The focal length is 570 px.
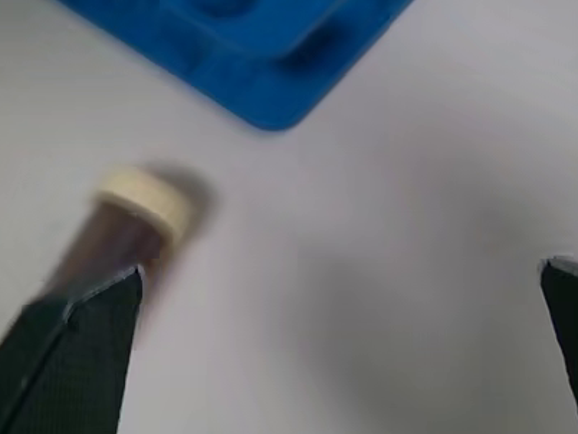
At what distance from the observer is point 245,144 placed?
23.3 cm

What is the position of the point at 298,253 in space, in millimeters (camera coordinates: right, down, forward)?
(4, 14, 212)

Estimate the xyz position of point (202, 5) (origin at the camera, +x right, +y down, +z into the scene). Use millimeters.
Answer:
(-31, -76, 207)

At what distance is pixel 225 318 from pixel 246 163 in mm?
64

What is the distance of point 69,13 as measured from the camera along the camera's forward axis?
26.3 cm

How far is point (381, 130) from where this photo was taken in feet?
0.775

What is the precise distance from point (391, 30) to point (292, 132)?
0.233ft

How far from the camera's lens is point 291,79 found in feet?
0.790

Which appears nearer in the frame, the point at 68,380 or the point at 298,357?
the point at 68,380

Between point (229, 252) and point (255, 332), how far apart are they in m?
0.032

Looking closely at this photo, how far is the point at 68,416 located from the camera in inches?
2.69

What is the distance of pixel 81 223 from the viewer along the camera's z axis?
0.710 ft

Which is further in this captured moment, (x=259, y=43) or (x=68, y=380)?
(x=259, y=43)

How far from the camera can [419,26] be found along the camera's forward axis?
26.0 cm

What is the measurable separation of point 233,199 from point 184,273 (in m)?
0.035

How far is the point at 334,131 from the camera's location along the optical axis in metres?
0.236

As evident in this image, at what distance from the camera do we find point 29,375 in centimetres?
6.1

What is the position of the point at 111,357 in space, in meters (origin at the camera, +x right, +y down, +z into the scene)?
(-0.026, 0.021, 0.084)

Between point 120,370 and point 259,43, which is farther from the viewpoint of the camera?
point 259,43

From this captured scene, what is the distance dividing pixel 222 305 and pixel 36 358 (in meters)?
0.141
